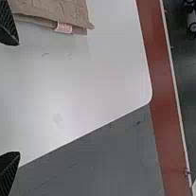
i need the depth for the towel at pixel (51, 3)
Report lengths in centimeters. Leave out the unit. 30
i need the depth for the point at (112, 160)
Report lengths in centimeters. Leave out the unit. 168
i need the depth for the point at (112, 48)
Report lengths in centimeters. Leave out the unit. 44
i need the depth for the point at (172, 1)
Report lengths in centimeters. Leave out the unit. 324
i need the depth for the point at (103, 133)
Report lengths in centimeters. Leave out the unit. 163
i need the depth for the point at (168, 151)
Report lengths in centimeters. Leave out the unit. 256
